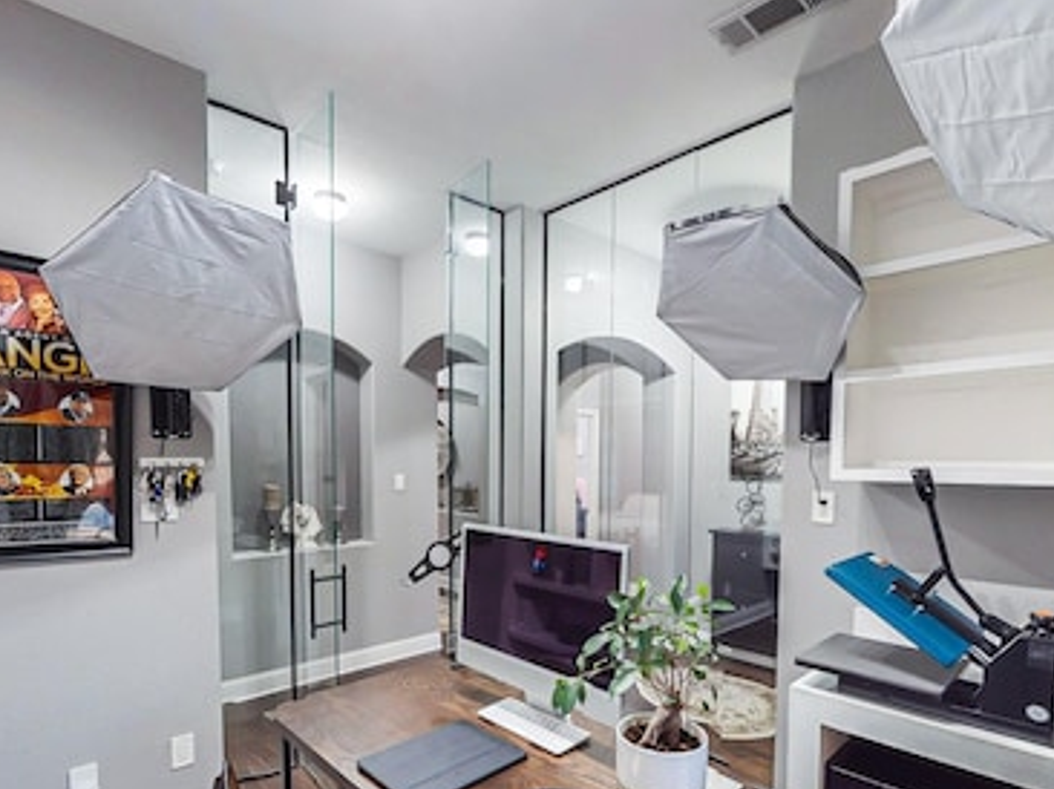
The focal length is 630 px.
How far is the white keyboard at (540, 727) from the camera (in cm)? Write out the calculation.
Opposite edges: (488, 704), (582, 747)
Real span ≈ 27.0 cm
Span in the image = sqrt((582 - 488)^2 + (747 - 704)^2) = 103 px
Distance = focal length * real span / span in the image = 630 * 27.0 / 103 = 165.1 cm
